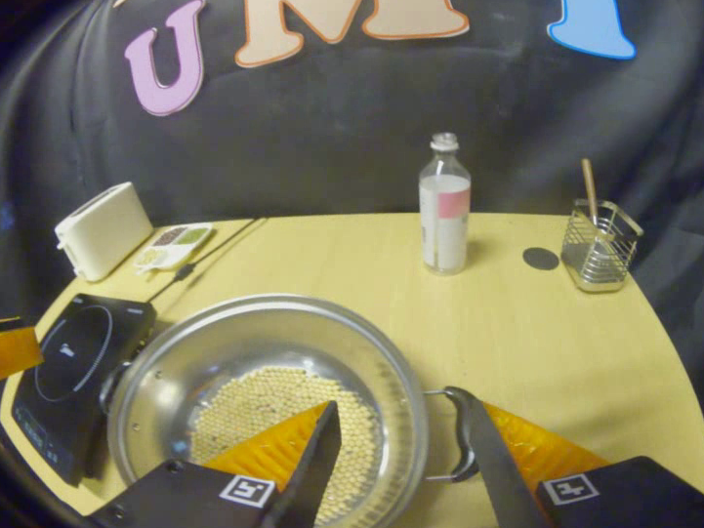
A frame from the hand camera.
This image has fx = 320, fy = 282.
Question: Depth order question: does the spot at pixel 475,104 come after the tabletop at 561,346 going away from the camera? (Y/N)
Answer: Y

Question: Depth order question: does the pot at 269,395 come after the spot at pixel 351,70 going away from the camera? (Y/N)
Answer: N

Question: Depth order question: does the spot at pixel 660,389 come after the spot at pixel 556,201 going away from the camera? (Y/N)
Answer: N

Question: Depth order question: does the spot at pixel 287,403 come after the spot at pixel 284,54 going away from the camera? (Y/N)
Answer: N

Question: What's the range from the camera to the spot at pixel 344,301, in inches? Reply in plain English.
Answer: From the viewpoint of this photo, the spot at pixel 344,301 is 15.6 inches away.

Question: How much is the distance from the tabletop at 561,346 to the pot at 269,395, in inches? Reply in plain English.
Answer: The segment joining the tabletop at 561,346 and the pot at 269,395 has a length of 12.4 inches.

Question: need distance the spot at pixel 351,70 to the spot at pixel 287,403
Use inches. Reply in plain English.
Answer: The distance separating the spot at pixel 351,70 and the spot at pixel 287,403 is roughly 20.0 inches.

